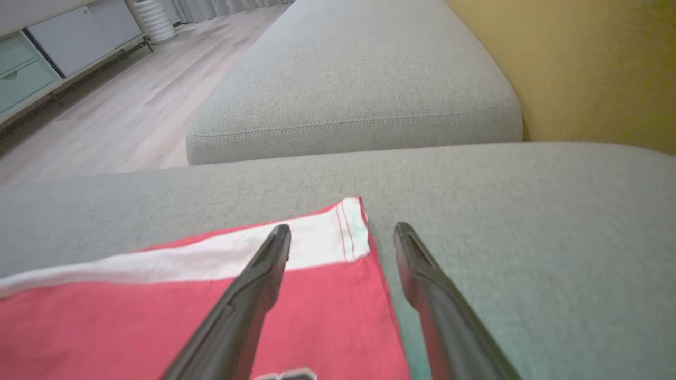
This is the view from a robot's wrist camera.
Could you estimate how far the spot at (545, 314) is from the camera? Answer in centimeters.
around 13.2 centimeters
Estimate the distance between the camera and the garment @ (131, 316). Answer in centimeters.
around 13.9 centimeters
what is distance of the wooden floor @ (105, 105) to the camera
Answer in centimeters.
around 162.2 centimeters
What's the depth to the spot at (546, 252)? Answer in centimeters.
around 15.6 centimeters
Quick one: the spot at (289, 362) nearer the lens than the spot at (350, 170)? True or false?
true
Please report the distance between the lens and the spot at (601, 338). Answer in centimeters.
around 12.2 centimeters
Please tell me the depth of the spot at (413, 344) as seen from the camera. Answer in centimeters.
around 13.0 centimeters
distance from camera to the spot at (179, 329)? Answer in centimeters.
around 13.7 centimeters
